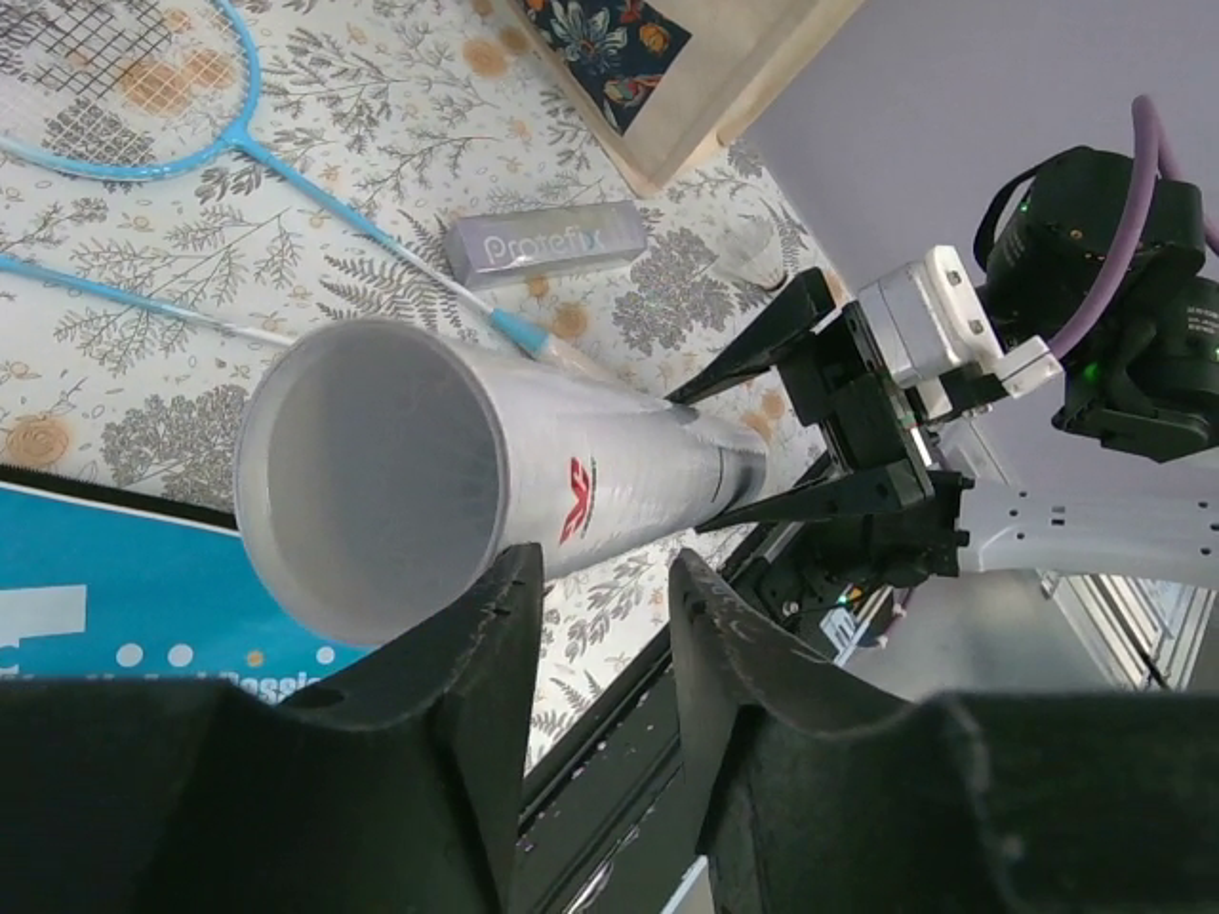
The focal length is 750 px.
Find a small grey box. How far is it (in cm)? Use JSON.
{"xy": [564, 238], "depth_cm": 58.3}
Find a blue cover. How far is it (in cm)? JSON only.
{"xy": [111, 591], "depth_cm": 39.7}
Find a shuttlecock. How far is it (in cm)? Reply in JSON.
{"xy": [751, 256], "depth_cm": 74.7}
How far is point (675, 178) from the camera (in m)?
0.717
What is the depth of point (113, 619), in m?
0.395
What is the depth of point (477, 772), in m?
0.073
